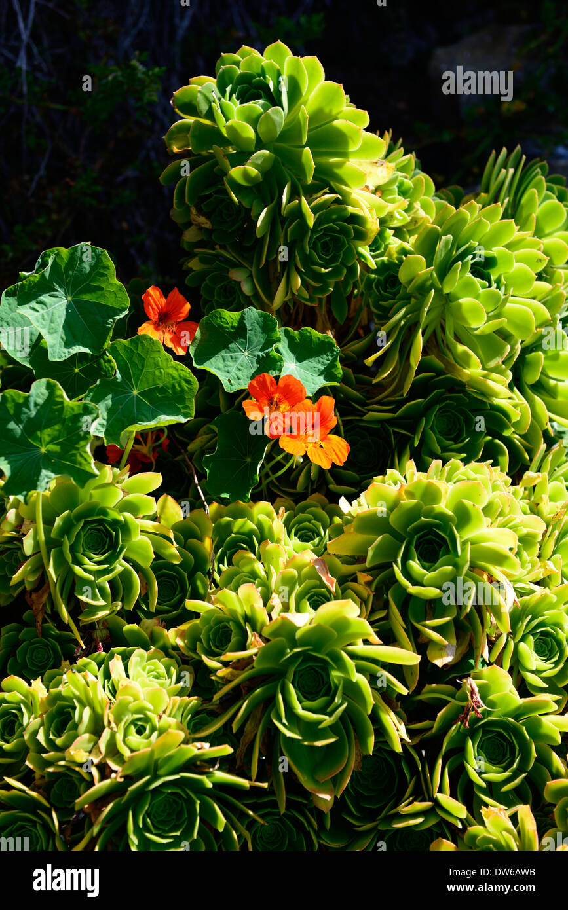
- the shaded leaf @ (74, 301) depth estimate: 0.826 m
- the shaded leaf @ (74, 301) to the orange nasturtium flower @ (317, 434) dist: 0.206 m
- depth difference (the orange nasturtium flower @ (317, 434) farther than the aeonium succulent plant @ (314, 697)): 0.111 m
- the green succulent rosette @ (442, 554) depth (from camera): 0.770 m
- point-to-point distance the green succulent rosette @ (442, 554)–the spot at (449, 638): 0.058 m
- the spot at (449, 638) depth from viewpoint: 0.767 m
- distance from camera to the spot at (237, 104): 0.874 m
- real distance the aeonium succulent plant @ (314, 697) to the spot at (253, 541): 0.150 m
